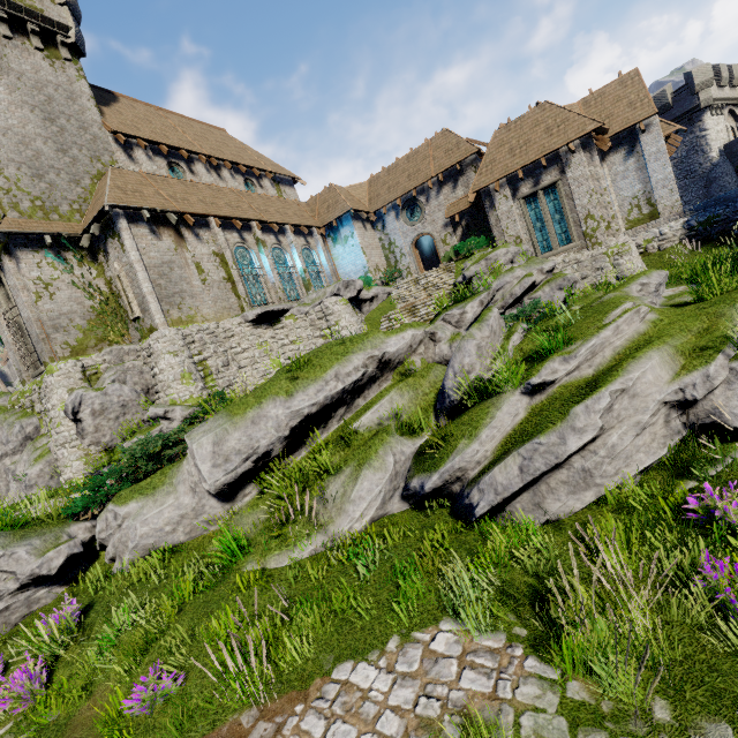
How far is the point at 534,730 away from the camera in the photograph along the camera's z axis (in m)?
3.30

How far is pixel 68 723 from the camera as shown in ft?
17.3

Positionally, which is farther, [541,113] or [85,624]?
[541,113]

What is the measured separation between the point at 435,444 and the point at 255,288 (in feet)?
59.4

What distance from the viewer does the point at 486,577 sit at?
209 inches

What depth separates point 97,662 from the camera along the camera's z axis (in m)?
5.83

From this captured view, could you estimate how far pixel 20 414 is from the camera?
58.7 feet

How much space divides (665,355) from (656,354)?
0.51ft

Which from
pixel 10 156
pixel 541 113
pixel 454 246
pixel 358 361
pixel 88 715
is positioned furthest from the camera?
pixel 454 246

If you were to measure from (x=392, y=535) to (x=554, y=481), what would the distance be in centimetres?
309

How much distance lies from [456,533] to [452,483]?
2.78 ft

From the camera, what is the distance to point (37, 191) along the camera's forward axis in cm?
1700

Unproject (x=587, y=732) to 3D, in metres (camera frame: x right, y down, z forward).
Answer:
(1.87, 3.11, 3.16)

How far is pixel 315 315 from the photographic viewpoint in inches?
792

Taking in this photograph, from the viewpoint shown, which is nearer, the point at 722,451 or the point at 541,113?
the point at 722,451

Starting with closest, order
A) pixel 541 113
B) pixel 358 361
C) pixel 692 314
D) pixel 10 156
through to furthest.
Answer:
pixel 692 314 → pixel 358 361 → pixel 10 156 → pixel 541 113

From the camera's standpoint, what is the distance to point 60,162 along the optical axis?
1806 centimetres

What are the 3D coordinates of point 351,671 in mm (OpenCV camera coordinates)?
(-220, 3720, 4535)

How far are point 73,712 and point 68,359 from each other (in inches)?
596

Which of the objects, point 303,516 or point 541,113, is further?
point 541,113

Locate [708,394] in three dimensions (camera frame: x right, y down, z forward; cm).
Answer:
(518, 40, 562)

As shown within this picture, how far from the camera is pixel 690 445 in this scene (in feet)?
19.9

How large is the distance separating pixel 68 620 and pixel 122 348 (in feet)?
44.8
